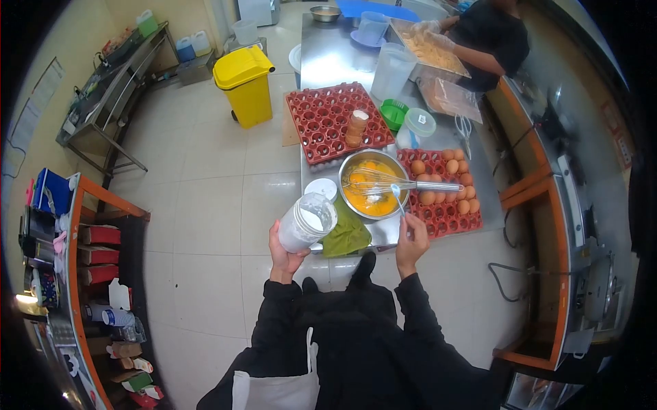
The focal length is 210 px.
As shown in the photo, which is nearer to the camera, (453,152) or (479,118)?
(453,152)

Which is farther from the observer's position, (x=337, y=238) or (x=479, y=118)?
(x=479, y=118)

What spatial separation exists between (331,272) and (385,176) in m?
0.948

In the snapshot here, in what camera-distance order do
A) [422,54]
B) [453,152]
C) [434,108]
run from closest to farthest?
1. [453,152]
2. [434,108]
3. [422,54]

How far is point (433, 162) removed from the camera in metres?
0.630

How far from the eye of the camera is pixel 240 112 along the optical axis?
4.789ft

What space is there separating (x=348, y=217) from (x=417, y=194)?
220 mm

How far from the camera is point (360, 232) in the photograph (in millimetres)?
565

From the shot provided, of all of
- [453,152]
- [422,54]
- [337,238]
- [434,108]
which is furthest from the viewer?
[422,54]

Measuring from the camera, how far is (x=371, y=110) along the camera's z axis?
67.1cm

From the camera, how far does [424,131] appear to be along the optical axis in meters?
0.563

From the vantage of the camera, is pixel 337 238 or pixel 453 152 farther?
pixel 453 152

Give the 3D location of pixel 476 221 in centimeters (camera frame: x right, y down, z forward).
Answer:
(52.6, 6.0, 58.7)

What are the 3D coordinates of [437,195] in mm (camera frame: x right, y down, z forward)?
(340, -23, 569)

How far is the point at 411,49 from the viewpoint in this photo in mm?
847

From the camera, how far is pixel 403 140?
2.170 feet

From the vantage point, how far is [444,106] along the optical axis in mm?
703

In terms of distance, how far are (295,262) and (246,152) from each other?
1.377 metres

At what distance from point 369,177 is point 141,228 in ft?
5.377

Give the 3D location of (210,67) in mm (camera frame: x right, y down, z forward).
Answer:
(-1197, -1435, 1641)

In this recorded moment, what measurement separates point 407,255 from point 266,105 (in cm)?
154.0

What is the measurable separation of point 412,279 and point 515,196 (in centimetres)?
167.7

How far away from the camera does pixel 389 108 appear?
0.713 metres
